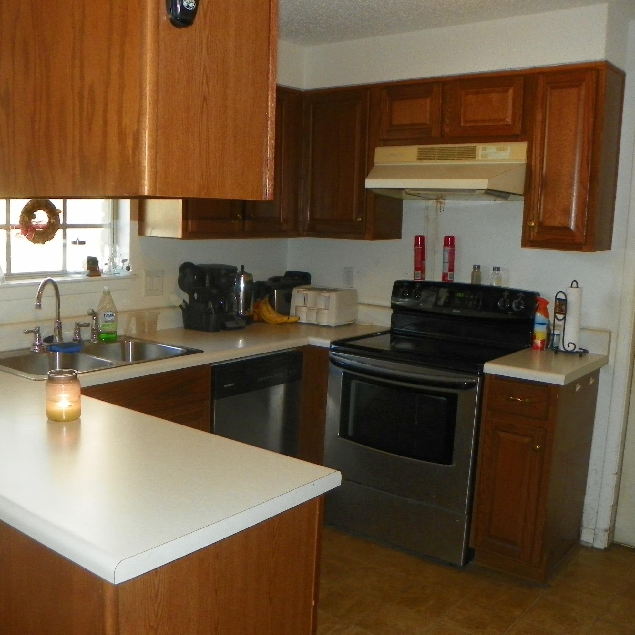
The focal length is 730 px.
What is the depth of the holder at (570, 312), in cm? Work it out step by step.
Opposite edges: (572, 280), (578, 353)
Physical span: about 32.6 cm
Span in the image = sqrt((578 - 572)^2 + (353 - 280)^2) = 73 px
Depth = focal length * physical span / span in the image = 730 * 32.6 / 73 = 326.0 cm
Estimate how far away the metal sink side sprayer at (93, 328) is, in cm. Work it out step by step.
Opposite edges: (92, 308), (95, 343)
Physical span: about 15.4 cm
Span in the image = sqrt((95 - 92)^2 + (343 - 308)^2) = 35 px
Depth = focal length * physical span / span in the image = 730 * 15.4 / 35 = 321.2 cm
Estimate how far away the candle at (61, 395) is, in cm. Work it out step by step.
Opposite edges: (63, 369), (63, 421)
Physical span: about 15.0 cm
Span in the image = 421 - 369 = 52 px
Depth = focal length * physical span / span in the image = 730 * 15.0 / 52 = 210.6 cm
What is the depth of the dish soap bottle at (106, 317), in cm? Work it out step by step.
Opposite edges: (105, 286), (109, 342)
Physical span: about 25.5 cm
Span in the image = sqrt((109 - 105)^2 + (342 - 286)^2) = 56 px
Depth = focal length * physical span / span in the image = 730 * 25.5 / 56 = 332.4 cm
